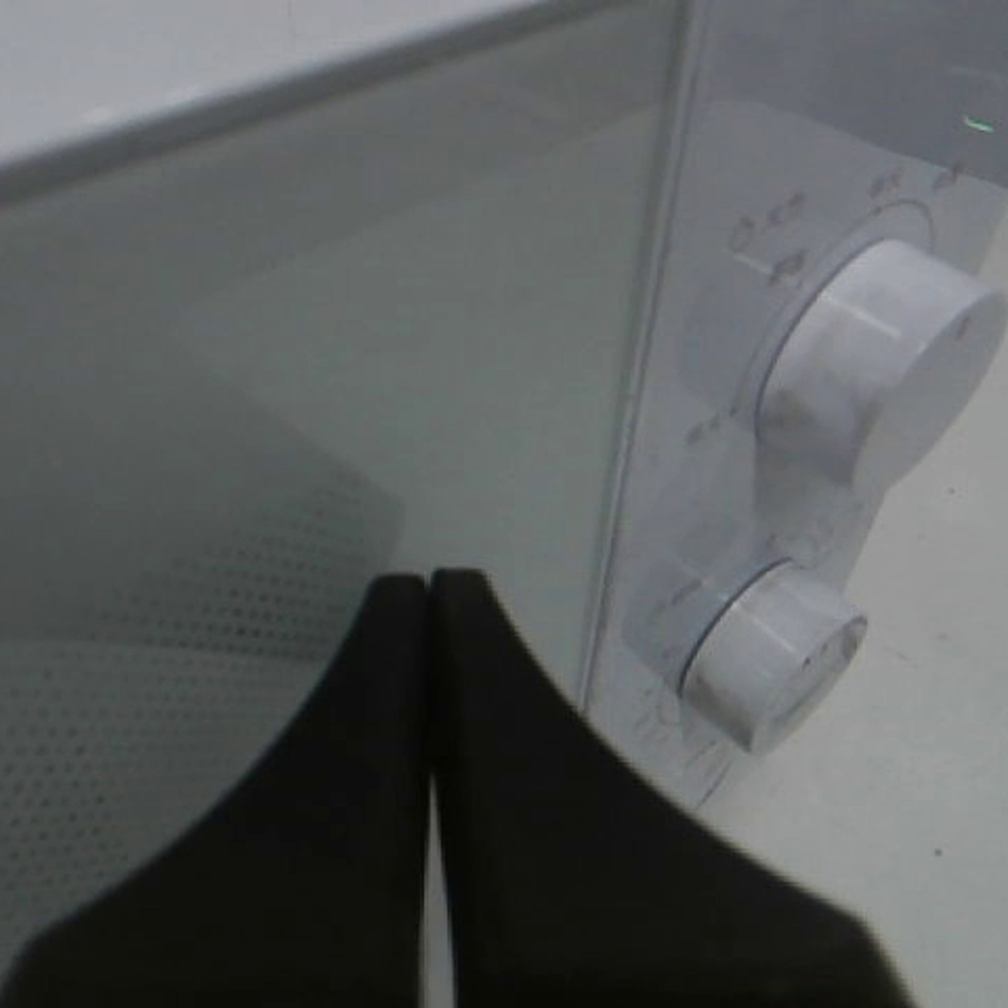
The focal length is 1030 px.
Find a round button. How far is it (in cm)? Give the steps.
Position in the image: (885, 358)
Edge pixels: (821, 470), (938, 261)
Apparent span = sqrt((938 - 821)^2 + (470 - 261)^2) = 240 px
Actual span: about 3.4 cm
Distance from the camera = focal length * actual span / apparent span = 1030 * 3.4 / 240 = 14.6 cm
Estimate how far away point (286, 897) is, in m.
0.063
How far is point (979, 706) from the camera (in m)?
0.333
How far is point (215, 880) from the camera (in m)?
0.065
